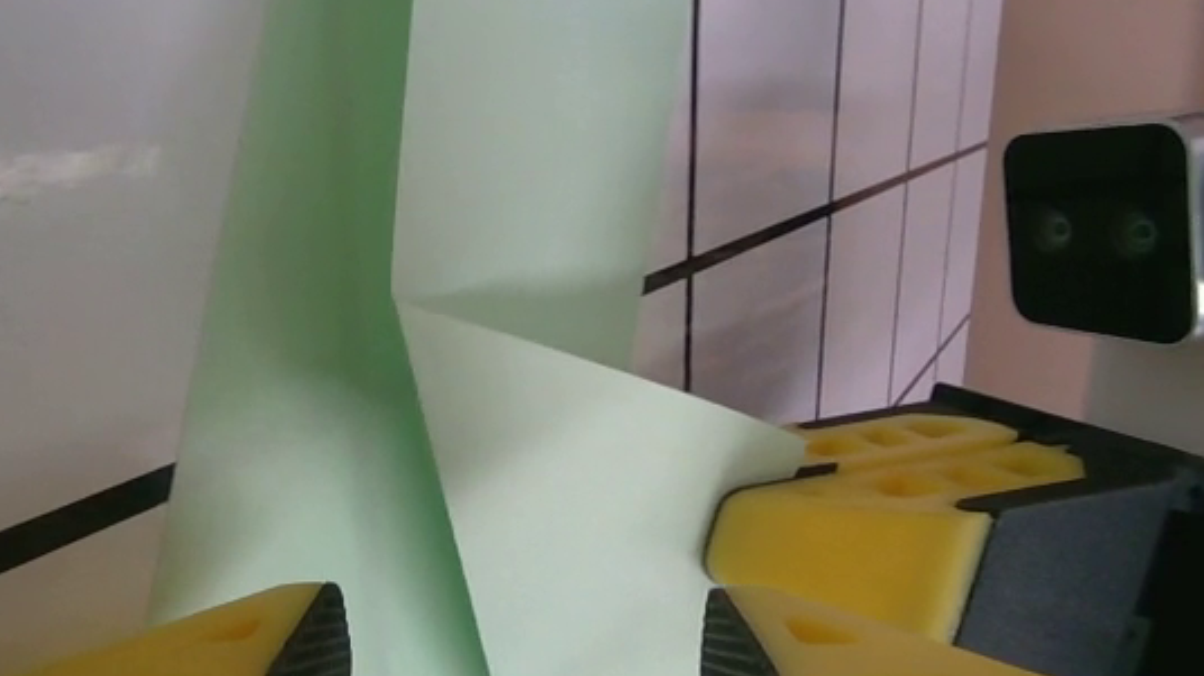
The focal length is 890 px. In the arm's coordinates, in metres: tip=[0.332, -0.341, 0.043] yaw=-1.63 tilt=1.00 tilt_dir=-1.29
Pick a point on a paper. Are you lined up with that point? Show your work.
Paper: at (423, 432)
Going straight down, the gripper lands at: (309, 547)
Offset right in the picture ~ 0.021 m
Offset up in the picture ~ 0.009 m
Picture right, in the arm's axes = (cos(yaw), sin(yaw)) = (cos(-1.63), sin(-1.63)) = (-0.059, -0.998)
Picture up, in the arm's axes = (-sin(yaw), cos(yaw)) = (0.998, -0.059)
Move = offset right * picture right + offset up * picture up = 0.021 * (-0.059, -0.998) + 0.009 * (0.998, -0.059) = (0.008, -0.021) m
New position = tip + move = (0.332, -0.341) + (0.008, -0.021) = (0.340, -0.362) m
Distance to move = sqrt(0.008**2 + (-0.021)**2) = 0.022 m
Lined up (within 0.02 m)? 0.022 >= 0.02, so no
